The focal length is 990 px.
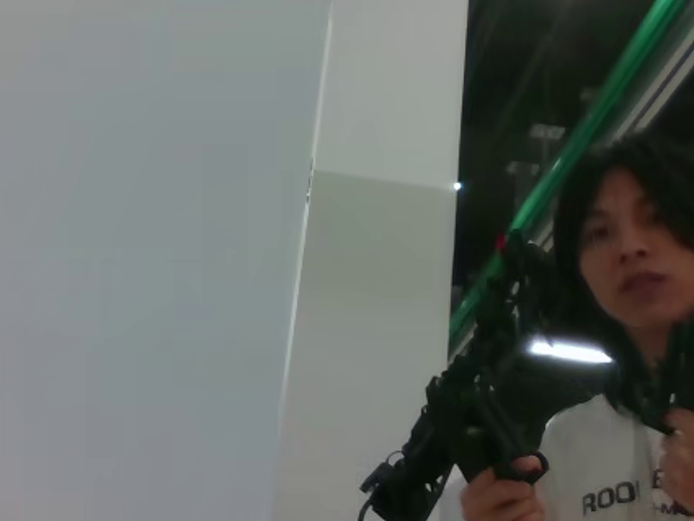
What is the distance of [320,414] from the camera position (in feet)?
6.222

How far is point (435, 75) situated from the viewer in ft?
7.228

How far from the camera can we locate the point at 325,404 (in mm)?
1904

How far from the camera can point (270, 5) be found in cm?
97.6

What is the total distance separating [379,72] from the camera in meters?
2.177

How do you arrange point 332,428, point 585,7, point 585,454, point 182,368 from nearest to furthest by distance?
point 182,368
point 585,454
point 332,428
point 585,7

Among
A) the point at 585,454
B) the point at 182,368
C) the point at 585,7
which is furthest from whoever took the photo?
the point at 585,7

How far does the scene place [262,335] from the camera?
0.862 metres

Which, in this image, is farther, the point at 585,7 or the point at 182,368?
the point at 585,7

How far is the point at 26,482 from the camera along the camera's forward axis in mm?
783

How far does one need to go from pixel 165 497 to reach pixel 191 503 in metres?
0.022

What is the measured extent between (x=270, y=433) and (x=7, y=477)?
214mm

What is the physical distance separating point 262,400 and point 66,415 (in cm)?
16.2

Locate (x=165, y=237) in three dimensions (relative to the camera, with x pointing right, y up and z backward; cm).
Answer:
(-16.1, 2.0, -87.5)

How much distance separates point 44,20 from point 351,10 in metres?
1.371

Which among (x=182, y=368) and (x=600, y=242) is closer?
(x=182, y=368)

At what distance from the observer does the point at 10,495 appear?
2.551 ft

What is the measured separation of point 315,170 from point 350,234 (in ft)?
0.512

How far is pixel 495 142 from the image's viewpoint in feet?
18.294

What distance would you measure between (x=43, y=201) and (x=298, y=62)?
0.279 m

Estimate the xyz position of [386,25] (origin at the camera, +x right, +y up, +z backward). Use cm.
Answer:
(8.7, 52.7, -222.4)

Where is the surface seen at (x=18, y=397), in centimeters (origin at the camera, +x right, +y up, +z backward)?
(-26.9, -11.3, -80.4)
